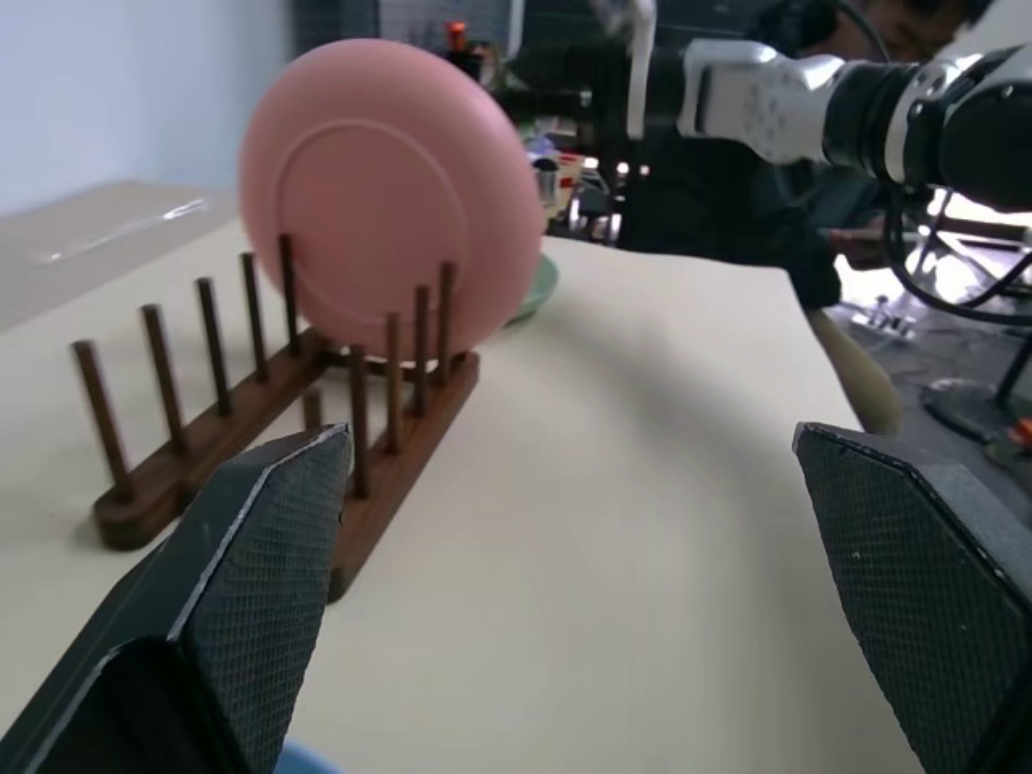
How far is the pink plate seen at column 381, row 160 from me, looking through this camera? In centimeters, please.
approx. 34.7 centimeters
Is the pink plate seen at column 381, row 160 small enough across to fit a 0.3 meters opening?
yes
